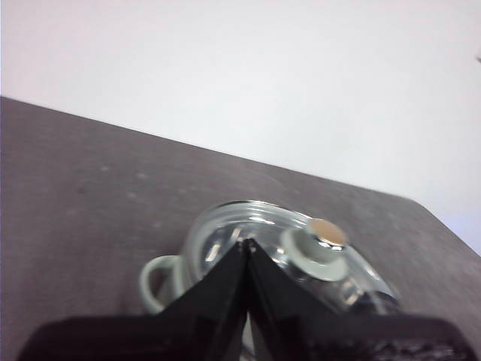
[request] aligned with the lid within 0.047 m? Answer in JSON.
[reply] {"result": false}
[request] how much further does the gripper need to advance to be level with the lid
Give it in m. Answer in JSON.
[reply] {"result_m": 0.157}
